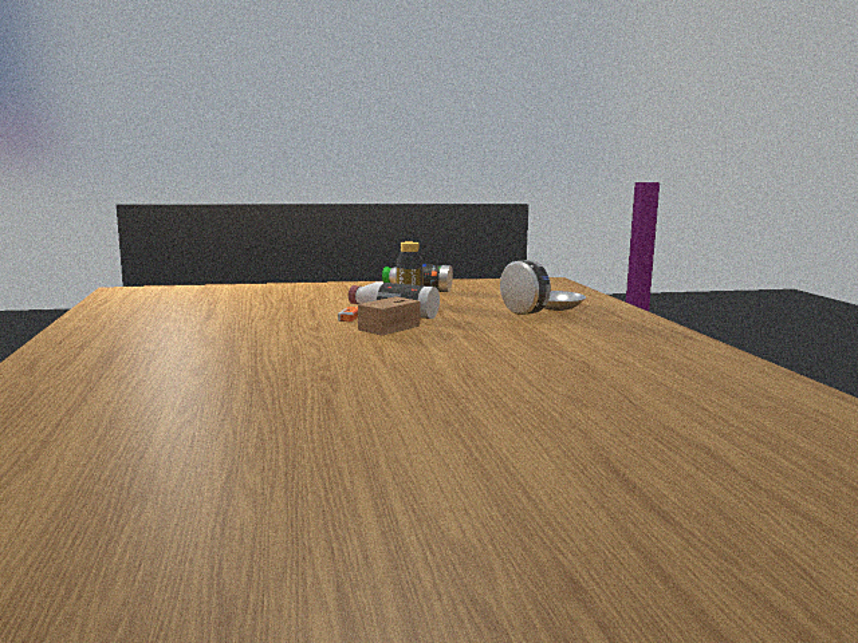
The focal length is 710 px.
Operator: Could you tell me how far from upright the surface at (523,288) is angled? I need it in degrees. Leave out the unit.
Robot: 0
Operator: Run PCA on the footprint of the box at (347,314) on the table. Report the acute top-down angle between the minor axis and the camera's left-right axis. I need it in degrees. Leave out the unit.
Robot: 10
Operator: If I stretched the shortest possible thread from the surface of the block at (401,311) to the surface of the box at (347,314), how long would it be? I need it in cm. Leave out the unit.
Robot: 4.2
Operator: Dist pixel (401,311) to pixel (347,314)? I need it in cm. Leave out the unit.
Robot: 9.8
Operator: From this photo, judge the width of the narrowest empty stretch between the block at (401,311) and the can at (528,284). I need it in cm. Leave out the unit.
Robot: 17.1
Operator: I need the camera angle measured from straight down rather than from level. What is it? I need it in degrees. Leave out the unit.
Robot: 77
